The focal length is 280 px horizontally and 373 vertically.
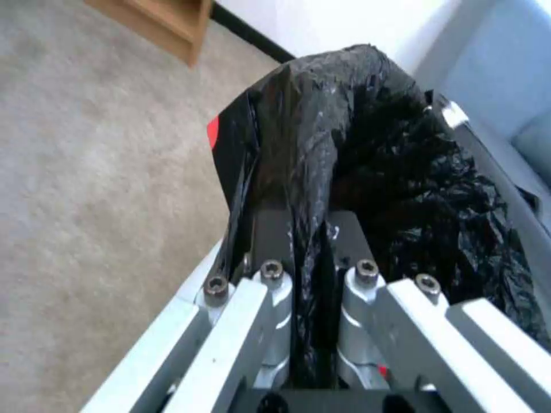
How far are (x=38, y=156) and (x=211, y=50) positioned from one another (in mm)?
600

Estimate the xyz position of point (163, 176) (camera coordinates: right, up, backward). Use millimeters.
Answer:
(-229, 45, -583)

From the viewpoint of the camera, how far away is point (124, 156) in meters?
0.559

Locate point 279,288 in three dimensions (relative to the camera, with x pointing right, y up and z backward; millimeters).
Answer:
(1, -19, -87)

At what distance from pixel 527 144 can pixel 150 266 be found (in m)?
1.333

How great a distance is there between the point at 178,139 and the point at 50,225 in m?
0.293

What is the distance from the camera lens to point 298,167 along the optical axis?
4.37 inches

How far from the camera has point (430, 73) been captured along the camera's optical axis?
3.592 feet

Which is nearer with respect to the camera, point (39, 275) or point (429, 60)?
point (39, 275)

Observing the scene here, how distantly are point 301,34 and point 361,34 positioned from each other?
234mm

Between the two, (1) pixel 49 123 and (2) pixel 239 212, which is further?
(1) pixel 49 123

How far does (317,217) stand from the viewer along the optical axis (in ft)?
0.346

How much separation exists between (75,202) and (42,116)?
159 mm

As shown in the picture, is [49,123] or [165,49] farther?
[165,49]

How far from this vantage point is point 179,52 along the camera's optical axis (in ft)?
2.653

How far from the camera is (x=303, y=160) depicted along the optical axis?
0.111 meters

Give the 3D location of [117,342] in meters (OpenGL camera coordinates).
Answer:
(-0.223, -0.147, -0.397)

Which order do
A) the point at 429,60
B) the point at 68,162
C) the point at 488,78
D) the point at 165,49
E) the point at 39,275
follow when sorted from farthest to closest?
the point at 429,60 > the point at 488,78 > the point at 165,49 > the point at 68,162 > the point at 39,275

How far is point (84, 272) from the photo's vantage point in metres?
0.419

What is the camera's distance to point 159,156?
1.981 feet

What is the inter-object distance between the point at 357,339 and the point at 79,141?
1.968 ft

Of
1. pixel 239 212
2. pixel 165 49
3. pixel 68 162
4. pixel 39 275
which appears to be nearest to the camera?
pixel 239 212

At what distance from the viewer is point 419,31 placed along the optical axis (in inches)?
42.78
